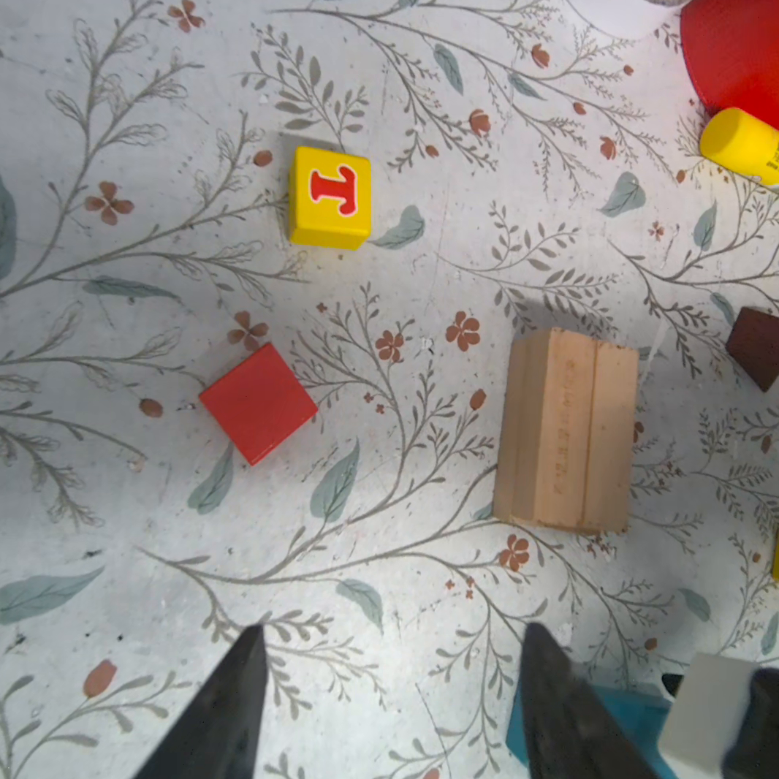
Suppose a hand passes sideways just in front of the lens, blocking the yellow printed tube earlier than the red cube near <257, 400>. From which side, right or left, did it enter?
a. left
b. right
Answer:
b
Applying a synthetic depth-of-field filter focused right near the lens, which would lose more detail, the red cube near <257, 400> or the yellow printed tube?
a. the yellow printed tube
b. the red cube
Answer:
a
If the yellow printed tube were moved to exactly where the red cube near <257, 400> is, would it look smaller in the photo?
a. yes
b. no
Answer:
b
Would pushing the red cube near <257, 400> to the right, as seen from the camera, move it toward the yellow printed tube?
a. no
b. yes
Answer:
b
